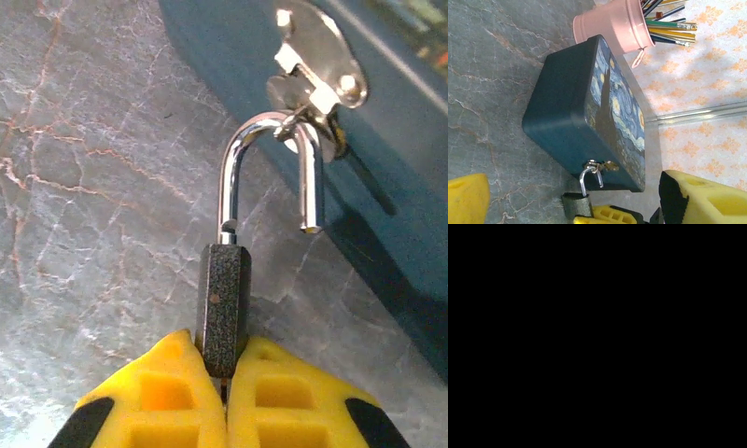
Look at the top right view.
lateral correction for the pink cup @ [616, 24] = right
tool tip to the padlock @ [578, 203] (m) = 0.176
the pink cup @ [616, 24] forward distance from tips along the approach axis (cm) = 29.8
